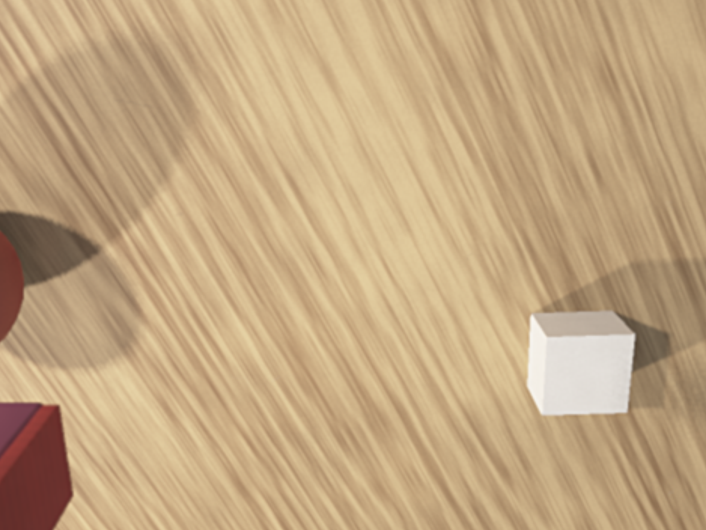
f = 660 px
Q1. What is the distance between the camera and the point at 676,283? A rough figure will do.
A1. It's roughly 22 centimetres from the lens.

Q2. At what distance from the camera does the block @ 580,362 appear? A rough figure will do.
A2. About 21 centimetres.

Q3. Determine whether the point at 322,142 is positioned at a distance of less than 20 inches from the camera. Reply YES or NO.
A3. YES

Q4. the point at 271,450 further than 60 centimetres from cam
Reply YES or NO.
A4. NO

